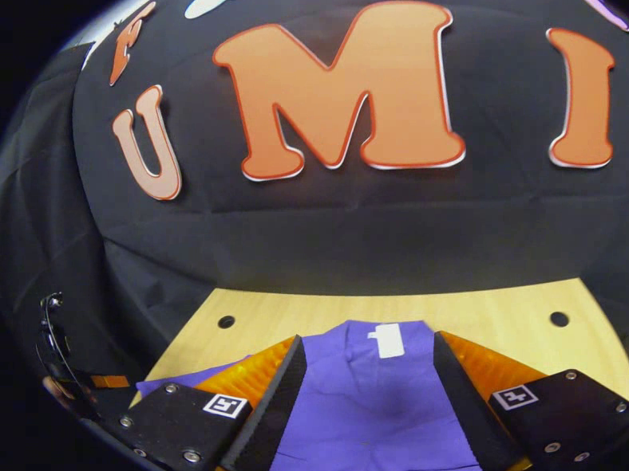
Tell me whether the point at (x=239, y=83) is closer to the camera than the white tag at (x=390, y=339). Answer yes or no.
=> Yes
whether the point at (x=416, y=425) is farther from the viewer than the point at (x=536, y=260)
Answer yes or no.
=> No
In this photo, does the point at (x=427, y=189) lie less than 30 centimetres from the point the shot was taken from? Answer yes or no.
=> No
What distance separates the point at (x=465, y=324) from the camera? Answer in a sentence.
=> That's 45.0 centimetres.
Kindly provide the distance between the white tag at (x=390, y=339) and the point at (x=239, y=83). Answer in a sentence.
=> The distance is about 59.0 centimetres.
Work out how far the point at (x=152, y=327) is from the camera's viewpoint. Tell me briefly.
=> 75.7 centimetres or so.
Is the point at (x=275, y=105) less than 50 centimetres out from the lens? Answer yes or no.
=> Yes
